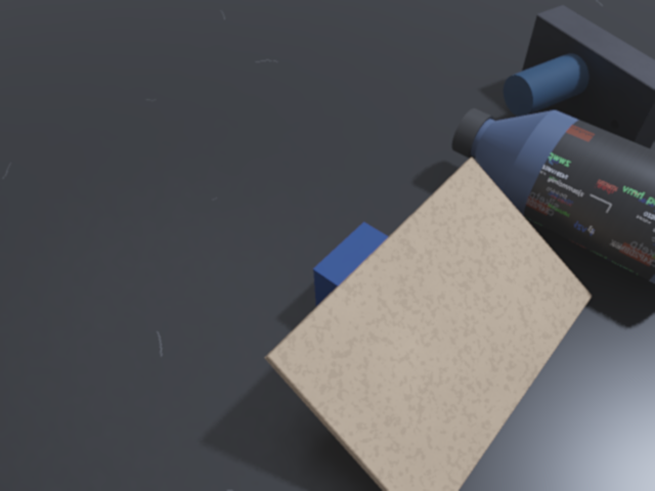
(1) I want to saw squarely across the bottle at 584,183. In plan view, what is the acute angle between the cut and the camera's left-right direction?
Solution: ~48°
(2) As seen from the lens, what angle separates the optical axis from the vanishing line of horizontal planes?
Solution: ~51°
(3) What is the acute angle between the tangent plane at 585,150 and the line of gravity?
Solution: ~72°
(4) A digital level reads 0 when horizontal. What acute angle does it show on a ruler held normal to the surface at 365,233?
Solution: ~90°
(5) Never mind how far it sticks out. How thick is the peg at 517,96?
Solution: ~0.029 m
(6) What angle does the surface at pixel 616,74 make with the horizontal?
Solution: ~90°
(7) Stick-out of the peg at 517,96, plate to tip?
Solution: ~0.050 m
